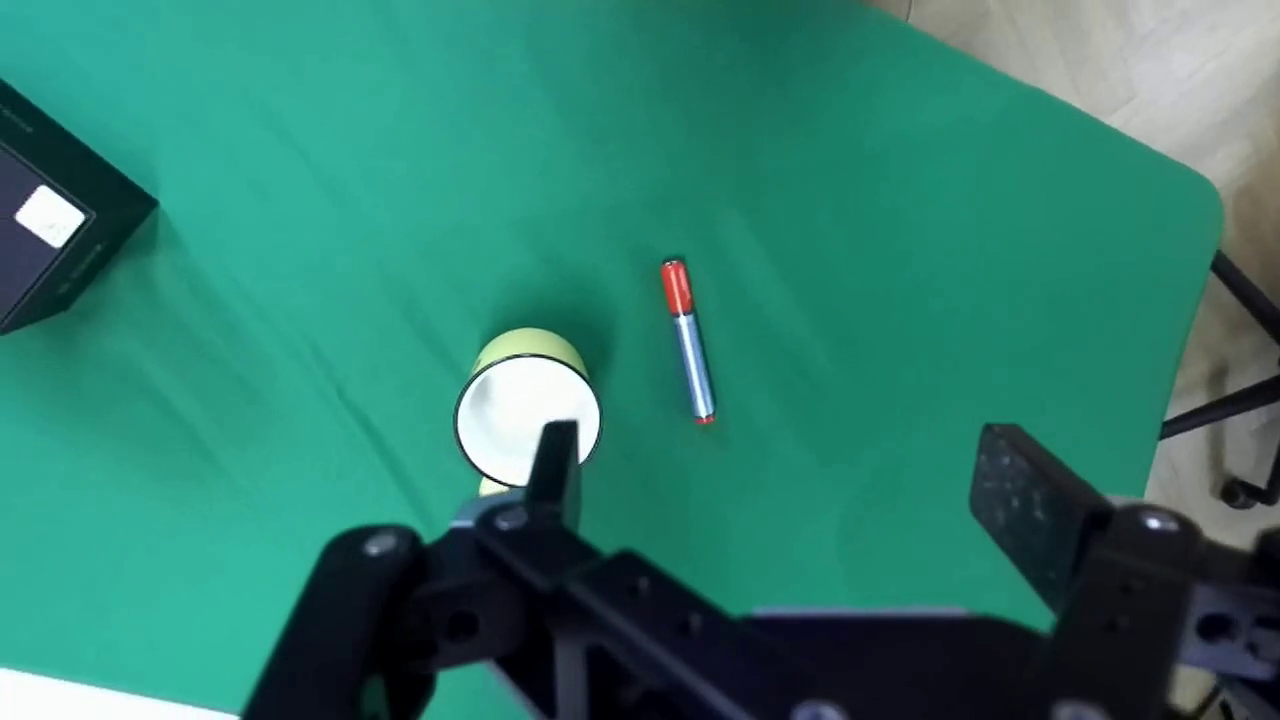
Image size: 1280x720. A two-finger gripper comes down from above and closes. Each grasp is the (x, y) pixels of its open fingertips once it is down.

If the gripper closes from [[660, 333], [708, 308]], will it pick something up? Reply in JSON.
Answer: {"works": true}

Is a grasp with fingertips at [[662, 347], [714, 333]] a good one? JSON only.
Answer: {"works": true}

